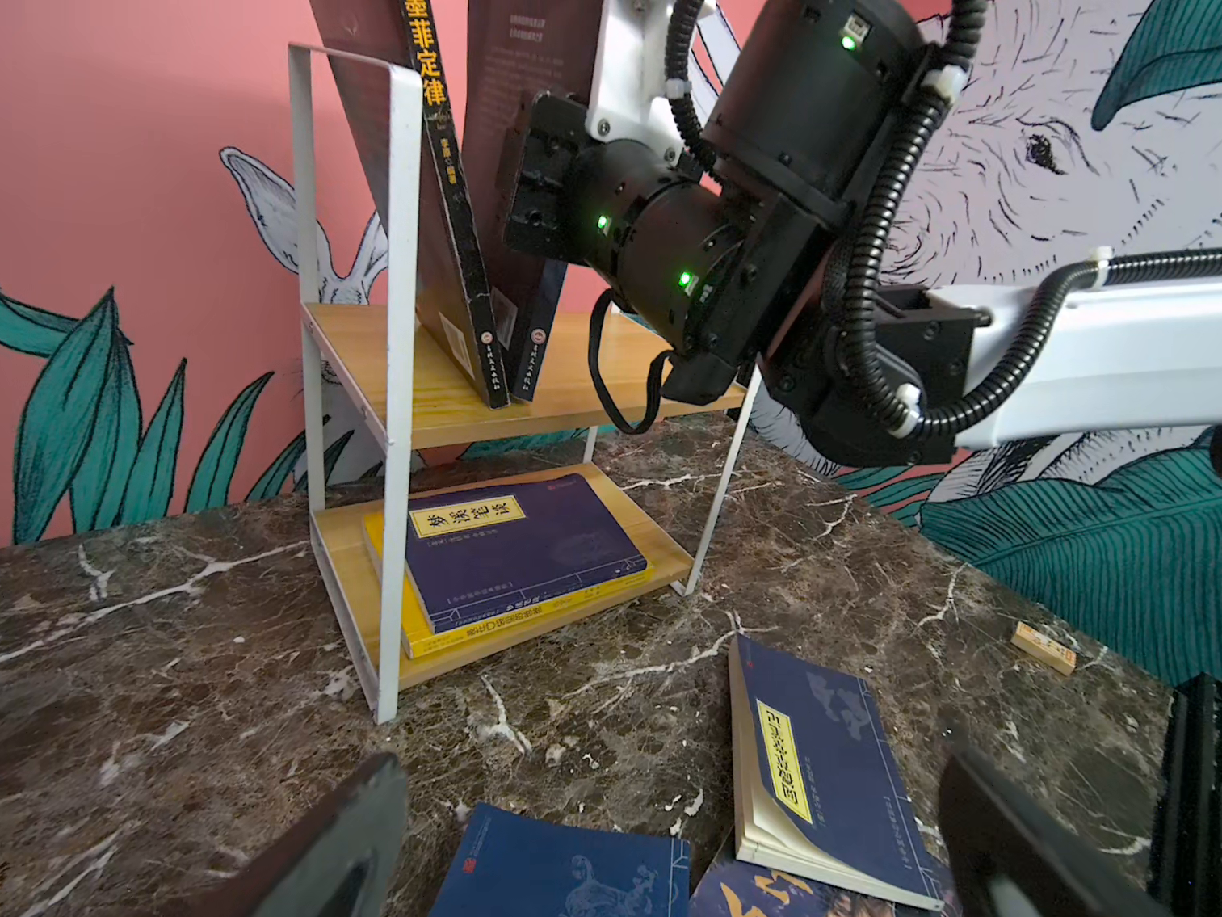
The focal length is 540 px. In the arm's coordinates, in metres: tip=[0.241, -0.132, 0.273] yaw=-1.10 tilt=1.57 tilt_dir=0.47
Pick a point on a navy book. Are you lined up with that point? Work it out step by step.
Navy book: at (513, 538)
Going straight down, the gripper lands: below the picture
Offset right in the picture: about -0.091 m
Offset up in the picture: about 0.330 m
Picture right, in the arm's axes = (cos(yaw), sin(yaw)) = (cos(-1.10), sin(-1.10)) = (0.454, -0.891)
Picture up, in the arm's axes = (-sin(yaw), cos(yaw)) = (0.891, 0.454)
Move = offset right * picture right + offset up * picture up = -0.091 * (0.454, -0.891) + 0.330 * (0.891, 0.454) = (0.253, 0.231) m
New position = tip + move = (0.241, -0.132) + (0.253, 0.231) = (0.494, 0.099) m
Length of the move = sqrt(0.253^2 + 0.231^2) = 0.343 m
Lined up (within 0.02 m)? 0.343 >= 0.02, so no
